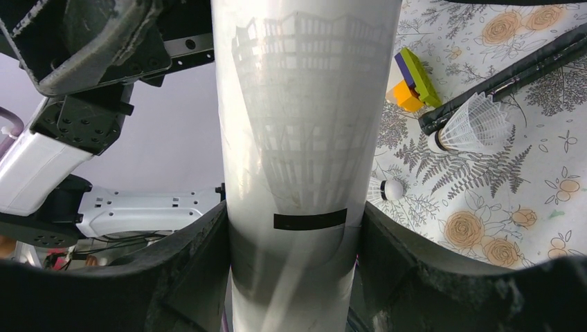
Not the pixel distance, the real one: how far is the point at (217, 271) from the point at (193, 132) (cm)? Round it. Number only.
66

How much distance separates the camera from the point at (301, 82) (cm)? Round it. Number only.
8

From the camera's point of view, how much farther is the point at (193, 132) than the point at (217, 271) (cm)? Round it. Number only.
61

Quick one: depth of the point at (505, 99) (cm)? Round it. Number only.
32

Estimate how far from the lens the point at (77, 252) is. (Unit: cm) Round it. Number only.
65

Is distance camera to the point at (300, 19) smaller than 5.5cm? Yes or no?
no

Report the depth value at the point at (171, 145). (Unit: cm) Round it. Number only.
71

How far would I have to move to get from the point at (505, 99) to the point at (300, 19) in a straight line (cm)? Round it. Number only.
33

